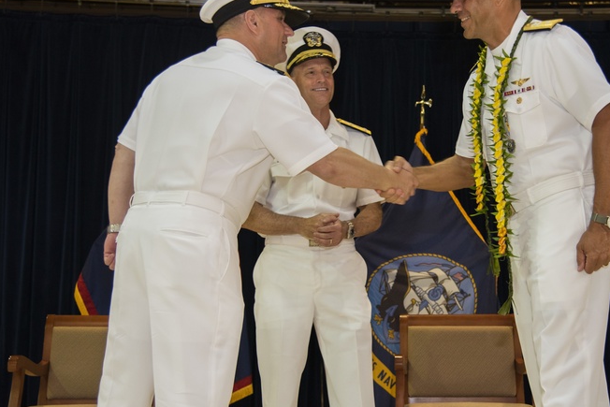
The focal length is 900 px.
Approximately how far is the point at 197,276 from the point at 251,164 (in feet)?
1.35

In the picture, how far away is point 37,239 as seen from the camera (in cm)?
624

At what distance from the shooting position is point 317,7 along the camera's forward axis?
6.36 metres

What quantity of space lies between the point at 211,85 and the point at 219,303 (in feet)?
2.17

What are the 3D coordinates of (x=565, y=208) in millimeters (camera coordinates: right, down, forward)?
(817, 14, 2781)

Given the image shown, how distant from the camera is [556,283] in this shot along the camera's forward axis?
271 cm

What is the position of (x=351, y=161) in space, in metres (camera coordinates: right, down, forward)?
(0.15, -0.14, 2.94)

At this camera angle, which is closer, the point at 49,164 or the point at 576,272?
the point at 576,272

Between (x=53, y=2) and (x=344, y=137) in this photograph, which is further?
(x=53, y=2)

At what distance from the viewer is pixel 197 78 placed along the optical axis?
9.14 ft

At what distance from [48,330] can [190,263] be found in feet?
8.39

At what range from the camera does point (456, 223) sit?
19.2ft

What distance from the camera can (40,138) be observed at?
6342 mm

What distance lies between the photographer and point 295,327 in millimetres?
3867

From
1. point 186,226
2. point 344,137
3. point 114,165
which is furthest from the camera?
point 344,137

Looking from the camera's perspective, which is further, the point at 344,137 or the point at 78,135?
the point at 78,135

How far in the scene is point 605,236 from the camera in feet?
8.79

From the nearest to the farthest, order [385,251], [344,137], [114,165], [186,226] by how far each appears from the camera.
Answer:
[186,226] < [114,165] < [344,137] < [385,251]

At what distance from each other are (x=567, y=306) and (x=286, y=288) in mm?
1496

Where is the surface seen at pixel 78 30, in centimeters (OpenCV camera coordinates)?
(-160, -122, 649)

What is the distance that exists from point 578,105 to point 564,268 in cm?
52

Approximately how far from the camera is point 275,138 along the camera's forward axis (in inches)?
108

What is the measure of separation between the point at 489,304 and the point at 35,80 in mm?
3488
